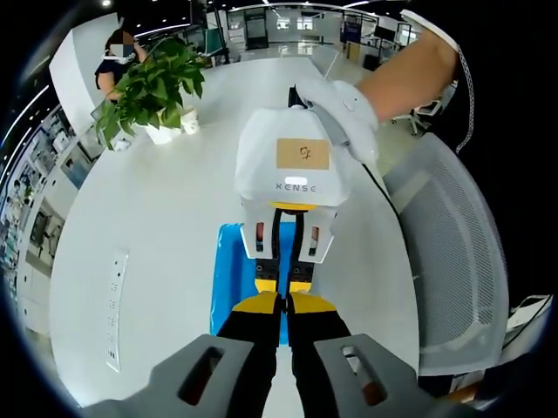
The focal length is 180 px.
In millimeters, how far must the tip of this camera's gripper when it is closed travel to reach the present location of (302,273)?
51

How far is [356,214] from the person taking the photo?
0.326 metres

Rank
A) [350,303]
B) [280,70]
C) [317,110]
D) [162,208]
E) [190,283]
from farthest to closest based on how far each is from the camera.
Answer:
[280,70]
[162,208]
[190,283]
[350,303]
[317,110]

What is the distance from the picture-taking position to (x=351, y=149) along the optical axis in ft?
0.293

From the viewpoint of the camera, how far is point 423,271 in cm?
25.7

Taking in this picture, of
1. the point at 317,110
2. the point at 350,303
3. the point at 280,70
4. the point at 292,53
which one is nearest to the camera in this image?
the point at 317,110

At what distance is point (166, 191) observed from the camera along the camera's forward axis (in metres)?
0.382

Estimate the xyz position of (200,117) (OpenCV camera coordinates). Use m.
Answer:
(-0.309, -0.348, 0.579)

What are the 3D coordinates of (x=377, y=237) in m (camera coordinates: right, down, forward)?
(0.170, 0.049, 0.298)

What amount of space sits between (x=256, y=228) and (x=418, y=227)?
1.073 feet

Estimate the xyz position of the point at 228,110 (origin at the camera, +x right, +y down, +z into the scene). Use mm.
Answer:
(-196, -364, 583)

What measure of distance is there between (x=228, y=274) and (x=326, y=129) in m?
0.258

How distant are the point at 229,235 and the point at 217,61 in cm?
316.7

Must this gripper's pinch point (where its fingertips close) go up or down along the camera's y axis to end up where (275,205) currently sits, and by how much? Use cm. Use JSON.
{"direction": "up", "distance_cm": 6.1}

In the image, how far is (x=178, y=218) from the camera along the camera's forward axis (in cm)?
33.9

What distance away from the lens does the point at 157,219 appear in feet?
1.115

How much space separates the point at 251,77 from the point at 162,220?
91.9cm

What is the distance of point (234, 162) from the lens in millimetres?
418

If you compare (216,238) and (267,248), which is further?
(216,238)

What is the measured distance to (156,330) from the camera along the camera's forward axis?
0.699ft

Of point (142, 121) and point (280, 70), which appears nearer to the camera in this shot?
point (142, 121)

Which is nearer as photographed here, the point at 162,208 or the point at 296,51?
the point at 162,208

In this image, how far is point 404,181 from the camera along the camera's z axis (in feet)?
1.112

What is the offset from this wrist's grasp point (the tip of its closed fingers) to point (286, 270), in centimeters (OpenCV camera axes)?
(0.2, 3.4, 15.6)

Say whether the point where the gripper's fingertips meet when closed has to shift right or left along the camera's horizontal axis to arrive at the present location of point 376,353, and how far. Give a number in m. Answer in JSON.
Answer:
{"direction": "right", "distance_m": 0.030}

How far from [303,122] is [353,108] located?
0.085 feet

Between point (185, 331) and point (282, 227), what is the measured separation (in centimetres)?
23.8
